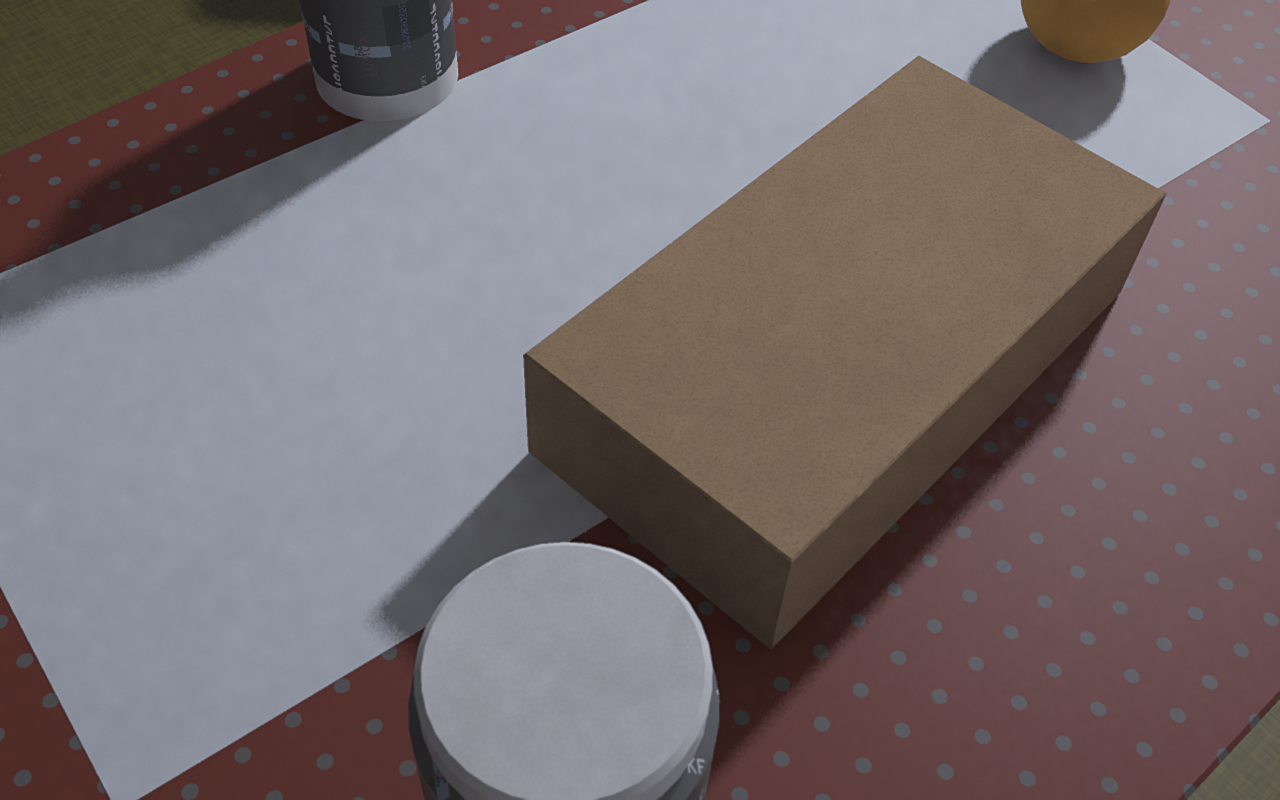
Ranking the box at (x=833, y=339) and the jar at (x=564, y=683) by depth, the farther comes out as the box.
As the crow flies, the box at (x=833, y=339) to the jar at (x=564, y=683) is 8.0 in.
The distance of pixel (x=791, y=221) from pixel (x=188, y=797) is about 11.8 in.
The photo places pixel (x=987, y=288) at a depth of 20.0 in.
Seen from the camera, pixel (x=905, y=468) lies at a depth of 18.7 in.
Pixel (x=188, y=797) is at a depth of 17.3 in.
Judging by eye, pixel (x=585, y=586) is 13.7 in from the camera.
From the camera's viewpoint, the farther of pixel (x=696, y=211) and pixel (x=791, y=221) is pixel (x=696, y=211).
